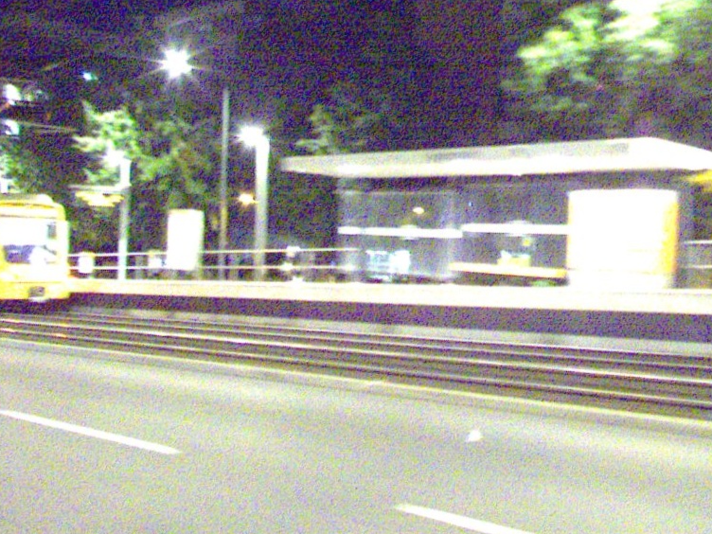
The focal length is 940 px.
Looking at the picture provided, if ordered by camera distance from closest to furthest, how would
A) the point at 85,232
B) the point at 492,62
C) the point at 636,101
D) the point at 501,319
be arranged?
1. the point at 501,319
2. the point at 636,101
3. the point at 492,62
4. the point at 85,232

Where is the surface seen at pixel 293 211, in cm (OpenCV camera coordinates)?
(-347, -323, 5710)

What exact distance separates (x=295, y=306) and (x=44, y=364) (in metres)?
9.68

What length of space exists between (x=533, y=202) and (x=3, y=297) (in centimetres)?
3736

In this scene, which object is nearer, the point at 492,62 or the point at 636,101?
the point at 636,101

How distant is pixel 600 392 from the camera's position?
10.9 metres

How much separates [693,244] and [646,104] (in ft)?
51.6

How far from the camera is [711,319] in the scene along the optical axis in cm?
1529

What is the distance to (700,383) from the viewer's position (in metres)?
10.2

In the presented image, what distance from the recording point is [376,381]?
1209 cm

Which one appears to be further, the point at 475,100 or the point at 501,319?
the point at 475,100

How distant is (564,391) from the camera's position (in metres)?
11.3

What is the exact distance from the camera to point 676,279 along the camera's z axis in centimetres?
1772

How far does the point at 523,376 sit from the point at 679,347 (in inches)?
195

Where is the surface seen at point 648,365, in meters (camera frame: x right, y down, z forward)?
(4.74, 1.56, 14.83)

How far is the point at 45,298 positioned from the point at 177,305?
4735mm

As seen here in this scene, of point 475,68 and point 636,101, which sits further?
point 475,68

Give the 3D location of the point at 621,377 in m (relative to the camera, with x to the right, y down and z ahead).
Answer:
(3.57, 1.44, 12.36)

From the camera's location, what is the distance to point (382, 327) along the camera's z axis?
71.7 ft

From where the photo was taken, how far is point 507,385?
11.9 meters

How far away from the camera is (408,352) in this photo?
665 inches

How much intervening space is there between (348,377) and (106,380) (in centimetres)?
319

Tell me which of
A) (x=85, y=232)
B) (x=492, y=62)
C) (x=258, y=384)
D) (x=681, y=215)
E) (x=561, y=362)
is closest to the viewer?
(x=258, y=384)
